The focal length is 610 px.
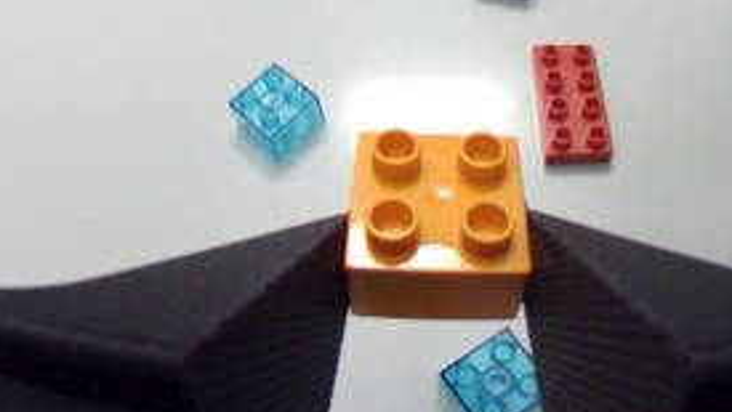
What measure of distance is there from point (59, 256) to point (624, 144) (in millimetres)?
277

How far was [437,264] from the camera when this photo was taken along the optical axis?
0.102 m

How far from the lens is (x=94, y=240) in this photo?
0.904ft

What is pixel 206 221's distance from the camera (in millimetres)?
274

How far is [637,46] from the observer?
0.287m

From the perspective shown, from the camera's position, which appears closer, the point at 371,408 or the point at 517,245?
the point at 517,245

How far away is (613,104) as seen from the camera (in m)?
0.274

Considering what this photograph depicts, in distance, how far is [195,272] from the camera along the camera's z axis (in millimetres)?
71

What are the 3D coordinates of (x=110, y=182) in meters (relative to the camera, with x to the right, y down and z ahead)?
(-0.129, -0.007, 0.288)

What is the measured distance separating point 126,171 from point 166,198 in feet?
0.097

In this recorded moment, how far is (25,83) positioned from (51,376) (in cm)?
34.4

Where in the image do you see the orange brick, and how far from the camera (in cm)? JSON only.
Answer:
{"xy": [440, 219], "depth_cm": 10.8}

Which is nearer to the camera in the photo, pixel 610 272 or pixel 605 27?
pixel 610 272

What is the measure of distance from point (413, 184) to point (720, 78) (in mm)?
243

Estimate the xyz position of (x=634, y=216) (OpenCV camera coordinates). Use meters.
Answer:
(0.117, 0.009, 0.250)

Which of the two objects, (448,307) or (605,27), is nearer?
(448,307)

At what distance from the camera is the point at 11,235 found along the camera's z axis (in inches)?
11.04

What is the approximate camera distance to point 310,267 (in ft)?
0.282
